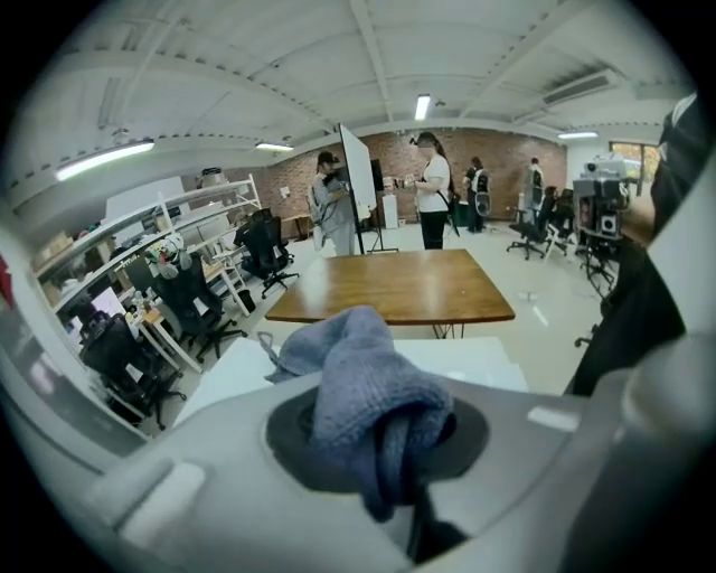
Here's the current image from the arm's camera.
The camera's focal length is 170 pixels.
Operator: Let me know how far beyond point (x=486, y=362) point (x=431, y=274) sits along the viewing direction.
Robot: Approximately 0.413 metres.
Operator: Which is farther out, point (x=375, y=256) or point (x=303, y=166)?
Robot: Point (x=303, y=166).
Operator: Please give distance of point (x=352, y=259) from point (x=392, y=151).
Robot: Approximately 4.084 metres.
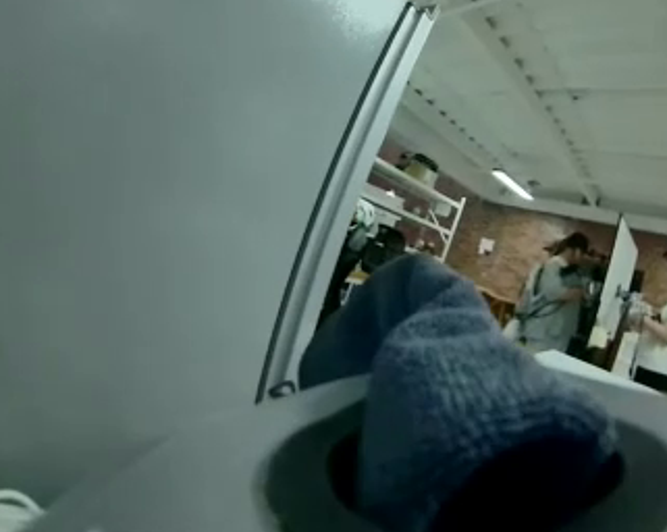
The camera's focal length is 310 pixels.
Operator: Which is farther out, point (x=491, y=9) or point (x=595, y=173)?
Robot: Point (x=595, y=173).
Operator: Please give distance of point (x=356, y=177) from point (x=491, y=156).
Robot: Approximately 4.613 metres.
